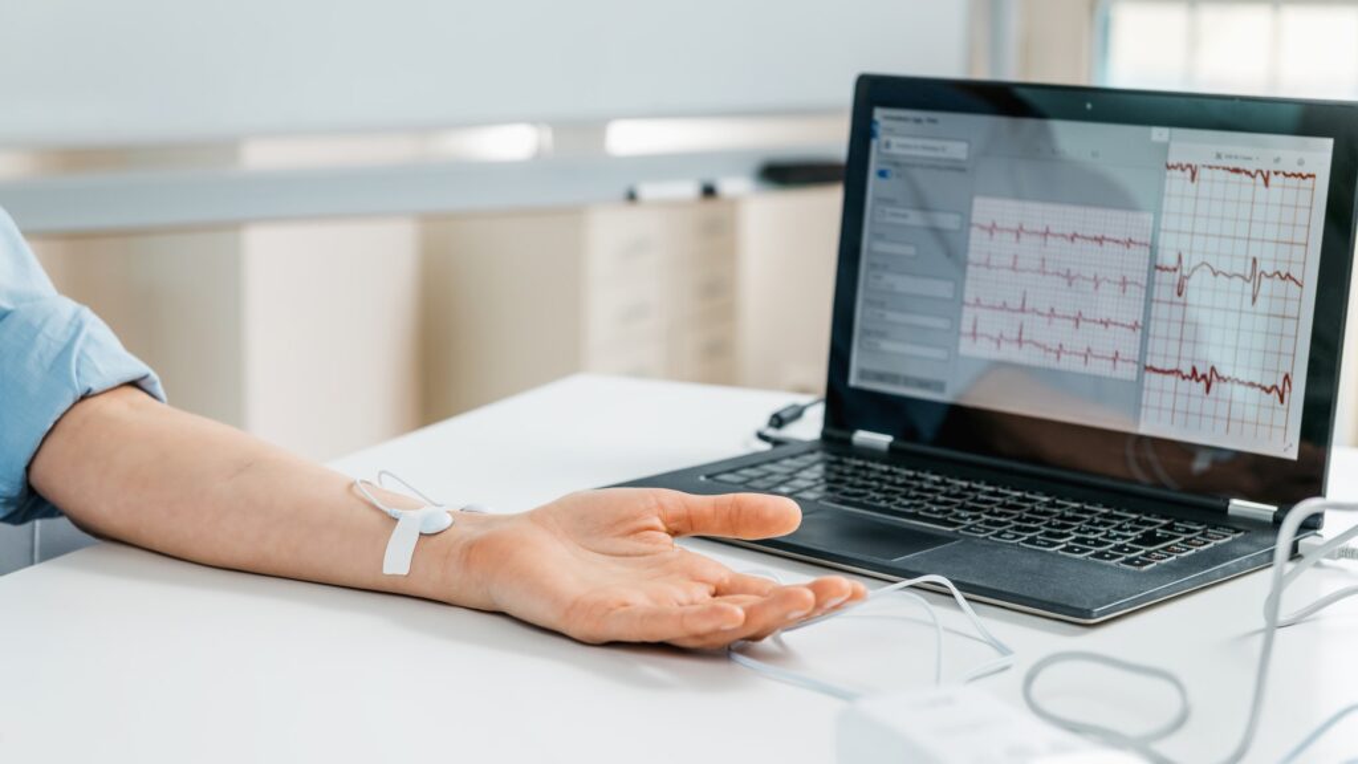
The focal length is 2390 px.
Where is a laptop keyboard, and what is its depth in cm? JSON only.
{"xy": [983, 508], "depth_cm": 115.9}
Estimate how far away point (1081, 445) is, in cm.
121.8
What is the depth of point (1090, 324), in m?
1.216
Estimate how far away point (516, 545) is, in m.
1.024
